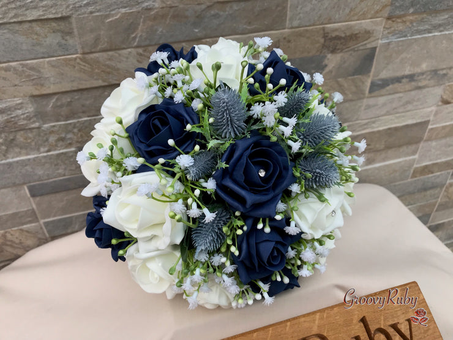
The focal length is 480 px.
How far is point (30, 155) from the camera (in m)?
0.60
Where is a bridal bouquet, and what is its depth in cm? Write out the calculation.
Pixel: (219, 174)
Edge pixels: (94, 203), (363, 142)
Apparent span = √((363 − 94)² + (203 − 142)²) = 276 px
True span ≈ 25.6 cm
Distance = focal length × true span / apparent span = 480 × 25.6 / 276 = 44.5 cm
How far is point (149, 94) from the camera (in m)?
0.46
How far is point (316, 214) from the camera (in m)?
0.45
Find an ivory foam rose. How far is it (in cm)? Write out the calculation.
Pixel: (143, 212)
Edge pixels: (118, 188), (178, 244)
Apparent span = √((178 − 118)² + (244 − 188)²) = 82 px
True span ≈ 7.3 cm
Distance = focal length × true span / apparent span = 480 × 7.3 / 82 = 42.7 cm
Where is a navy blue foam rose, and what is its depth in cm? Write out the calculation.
Pixel: (254, 176)
Edge pixels: (242, 212), (267, 136)
Apparent span = √((267 − 242)² + (212 − 136)²) = 80 px
True span ≈ 6.9 cm
Distance = focal length × true span / apparent span = 480 × 6.9 / 80 = 41.4 cm
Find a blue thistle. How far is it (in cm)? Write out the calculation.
Pixel: (228, 113)
Edge pixels: (223, 86), (232, 137)
Apparent span = √((232 − 223)² + (137 − 86)²) = 52 px
True span ≈ 4.5 cm
Distance = focal length × true span / apparent span = 480 × 4.5 / 52 = 41.5 cm
